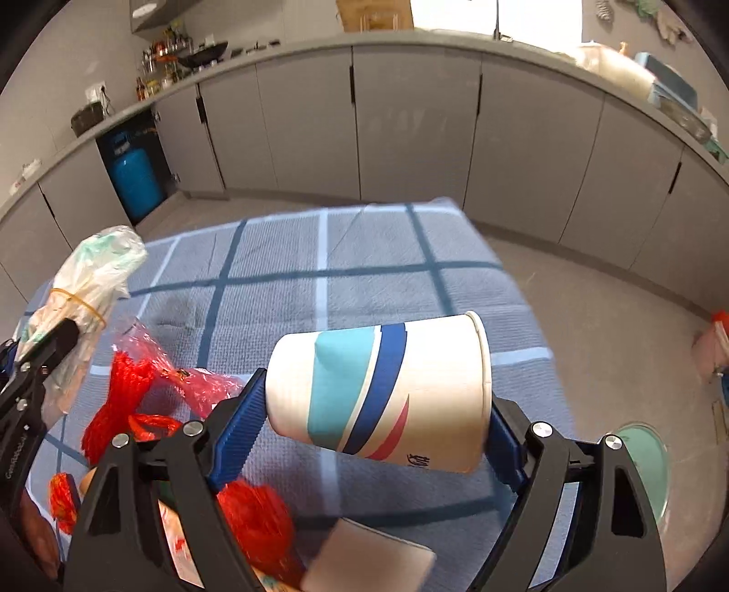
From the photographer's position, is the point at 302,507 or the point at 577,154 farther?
the point at 577,154

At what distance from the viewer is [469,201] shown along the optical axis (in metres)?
0.975

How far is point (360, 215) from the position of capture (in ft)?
1.062

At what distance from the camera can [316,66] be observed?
0.741 metres

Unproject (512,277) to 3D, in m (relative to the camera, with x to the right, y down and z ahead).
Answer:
(0.540, -0.082, 0.929)

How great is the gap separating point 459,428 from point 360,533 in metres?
0.089

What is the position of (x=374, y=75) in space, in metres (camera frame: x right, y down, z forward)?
(0.031, -0.755, 0.723)

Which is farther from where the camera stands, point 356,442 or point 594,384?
point 594,384

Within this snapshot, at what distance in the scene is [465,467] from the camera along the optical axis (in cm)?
8.9

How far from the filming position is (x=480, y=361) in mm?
90

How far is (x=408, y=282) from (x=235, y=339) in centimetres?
16.1

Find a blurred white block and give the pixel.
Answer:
(369, 560)

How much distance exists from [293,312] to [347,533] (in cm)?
17.7

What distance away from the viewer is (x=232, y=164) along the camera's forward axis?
3.968ft

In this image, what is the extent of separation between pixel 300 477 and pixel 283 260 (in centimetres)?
20.5

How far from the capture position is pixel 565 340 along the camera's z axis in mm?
747

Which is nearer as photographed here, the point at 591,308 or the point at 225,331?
the point at 225,331

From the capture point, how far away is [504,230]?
100.7 centimetres
